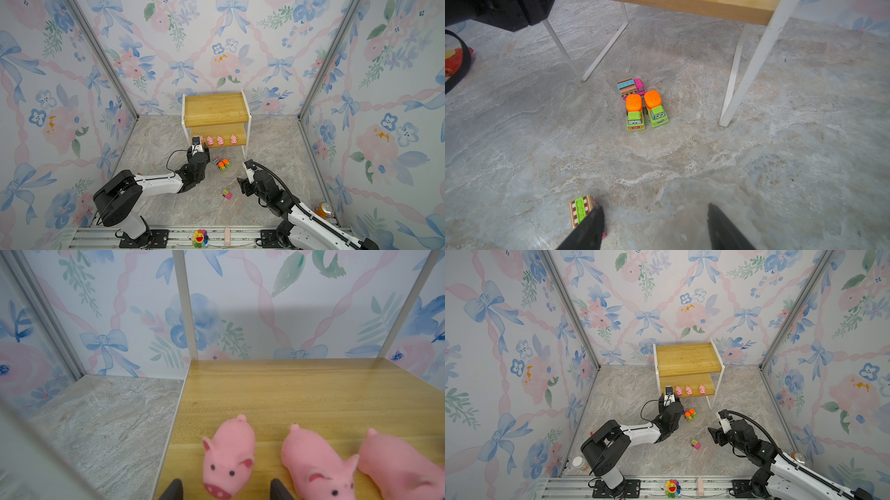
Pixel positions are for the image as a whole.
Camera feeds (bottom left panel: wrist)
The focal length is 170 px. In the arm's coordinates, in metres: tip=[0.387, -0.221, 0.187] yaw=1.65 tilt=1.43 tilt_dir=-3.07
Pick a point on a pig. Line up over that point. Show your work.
Pig: at (413, 482)
Going straight down, the gripper lands at: (224, 487)
Error right in the picture ≈ 0.098 m
Error up in the picture ≈ -0.005 m (measured in the arm's xy plane; from this camera angle, the point appears above the landing spot)
Picture right, in the arm's axes = (cos(yaw), sin(yaw)) = (cos(1.65), sin(1.65)) = (-0.079, 0.997)
Picture up, in the arm's axes = (-sin(yaw), cos(yaw)) = (-0.997, -0.079)
Move = error right × picture right + error up × picture up = 0.098 × (-0.079, 0.997) + (-0.005) × (-0.997, -0.079) = (-0.003, 0.098) m
Goal = tip + move = (0.387, -0.221) + (-0.003, 0.098) = (0.384, -0.123) m
Length of the move = √((-0.003)² + 0.098²) = 0.098 m
Lined up already (within 0.02 m)? 0.098 ≥ 0.02, so no
